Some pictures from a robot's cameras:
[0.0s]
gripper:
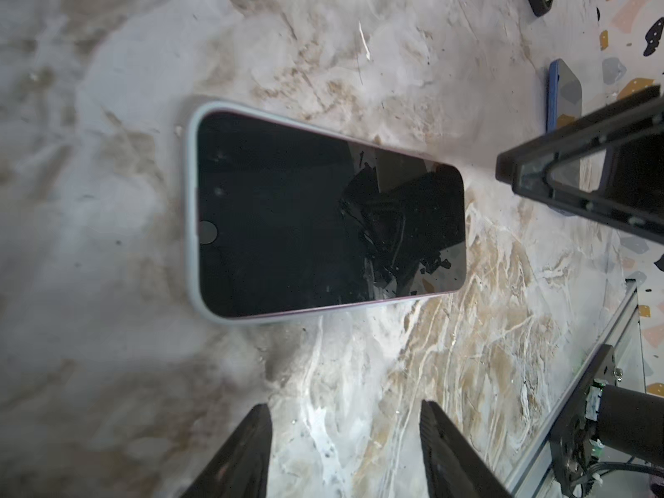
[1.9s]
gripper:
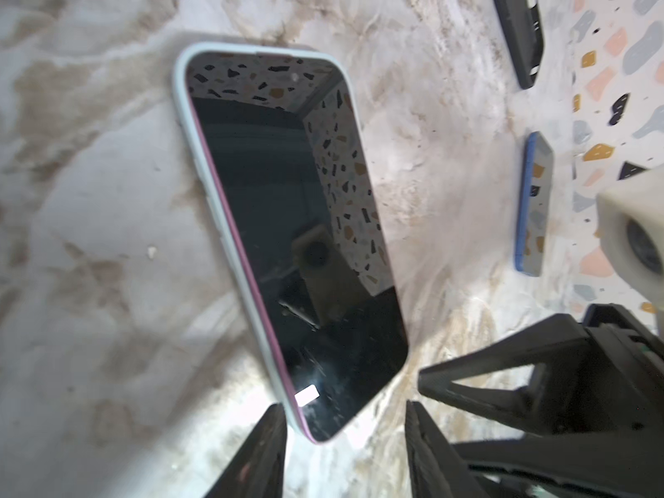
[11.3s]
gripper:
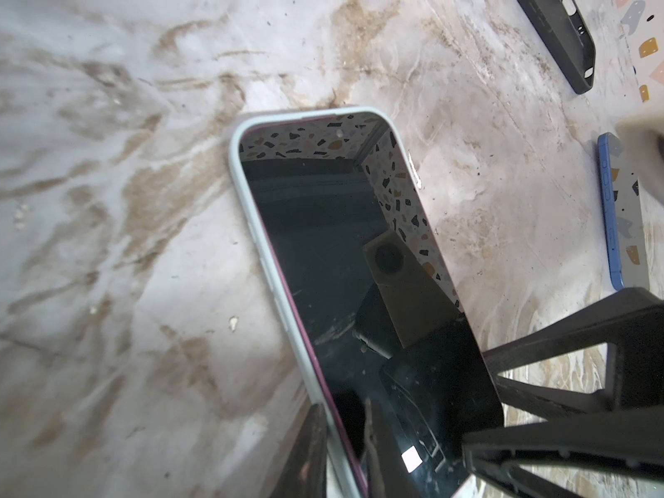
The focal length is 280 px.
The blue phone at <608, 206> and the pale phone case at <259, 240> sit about 325mm from each other.
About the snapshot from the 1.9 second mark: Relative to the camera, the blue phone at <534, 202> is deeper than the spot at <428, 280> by 108mm.
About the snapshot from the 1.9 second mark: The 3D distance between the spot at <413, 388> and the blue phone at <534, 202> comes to 249mm.
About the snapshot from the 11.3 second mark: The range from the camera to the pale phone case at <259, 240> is 100mm.
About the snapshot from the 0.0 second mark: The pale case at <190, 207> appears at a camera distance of 106mm.
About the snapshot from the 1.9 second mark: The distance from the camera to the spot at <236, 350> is 113mm.
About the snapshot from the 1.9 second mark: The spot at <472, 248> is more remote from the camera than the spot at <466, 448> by 128mm.
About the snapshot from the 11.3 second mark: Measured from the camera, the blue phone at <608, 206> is 251mm away.
